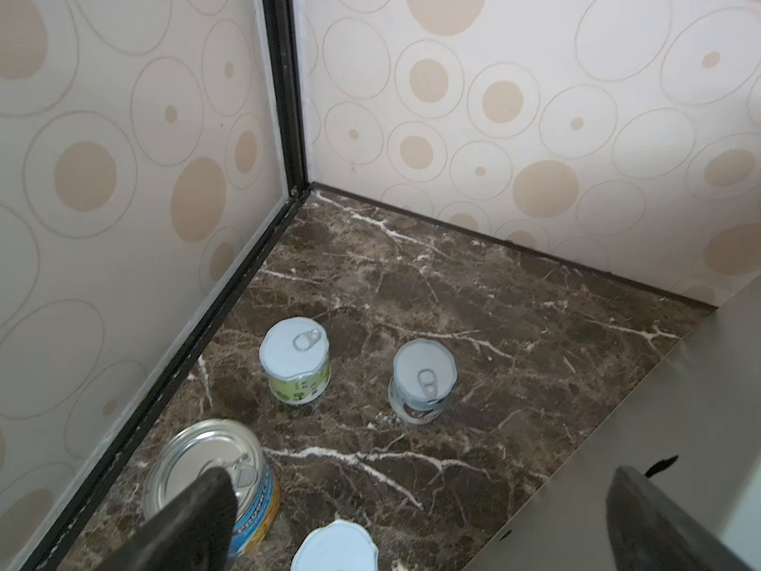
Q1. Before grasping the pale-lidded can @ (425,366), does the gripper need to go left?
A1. No

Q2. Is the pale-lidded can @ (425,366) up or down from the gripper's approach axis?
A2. Down

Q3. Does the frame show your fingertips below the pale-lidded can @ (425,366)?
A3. Yes

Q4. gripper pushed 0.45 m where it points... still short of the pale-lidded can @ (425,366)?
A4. No

